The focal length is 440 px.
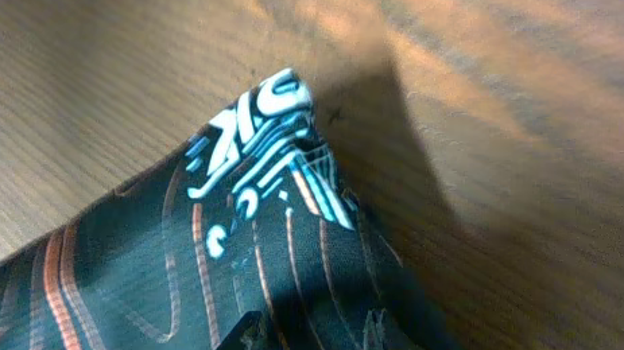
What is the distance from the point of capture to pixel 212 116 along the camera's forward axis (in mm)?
150

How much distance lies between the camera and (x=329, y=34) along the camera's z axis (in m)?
0.14

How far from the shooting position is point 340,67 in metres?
0.14

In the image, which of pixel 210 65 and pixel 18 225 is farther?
pixel 18 225

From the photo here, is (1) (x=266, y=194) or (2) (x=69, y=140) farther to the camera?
(2) (x=69, y=140)

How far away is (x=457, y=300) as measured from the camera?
117mm

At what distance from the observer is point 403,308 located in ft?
0.38

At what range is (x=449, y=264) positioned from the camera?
118 millimetres

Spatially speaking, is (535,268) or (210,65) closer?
(535,268)

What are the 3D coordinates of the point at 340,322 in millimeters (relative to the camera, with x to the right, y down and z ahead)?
(7, 39, 114)

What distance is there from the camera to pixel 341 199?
120 mm

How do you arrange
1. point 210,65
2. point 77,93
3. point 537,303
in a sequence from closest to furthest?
point 537,303 → point 210,65 → point 77,93

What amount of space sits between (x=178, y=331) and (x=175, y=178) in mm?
46

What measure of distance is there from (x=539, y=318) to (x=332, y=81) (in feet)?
0.29

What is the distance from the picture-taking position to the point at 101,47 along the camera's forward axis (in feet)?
0.56

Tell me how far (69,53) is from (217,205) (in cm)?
10.3

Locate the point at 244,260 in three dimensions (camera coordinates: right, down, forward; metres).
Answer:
(-0.019, 0.024, 0.124)

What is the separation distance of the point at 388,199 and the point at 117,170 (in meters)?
0.10

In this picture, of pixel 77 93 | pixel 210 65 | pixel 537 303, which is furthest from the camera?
pixel 77 93

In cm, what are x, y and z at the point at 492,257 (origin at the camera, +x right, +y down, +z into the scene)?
(4.8, 2.2, 11.5)

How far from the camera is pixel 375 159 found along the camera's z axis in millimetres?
129

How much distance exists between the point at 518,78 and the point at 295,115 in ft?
0.20

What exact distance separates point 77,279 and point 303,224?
7.8 cm
